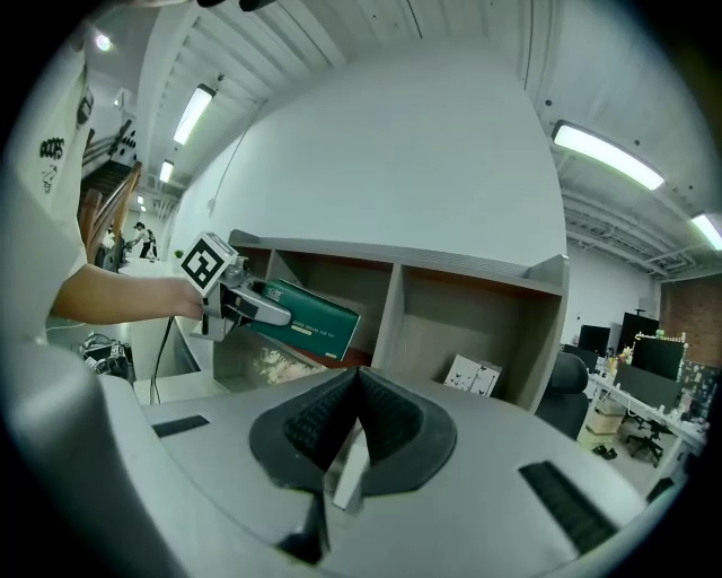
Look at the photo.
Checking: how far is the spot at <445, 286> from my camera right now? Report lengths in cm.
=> 35.5 centimeters
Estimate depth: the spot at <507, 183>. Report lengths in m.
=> 0.303 meters
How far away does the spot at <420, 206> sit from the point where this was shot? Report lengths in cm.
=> 39.5 centimeters
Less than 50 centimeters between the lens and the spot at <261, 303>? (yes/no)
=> Yes
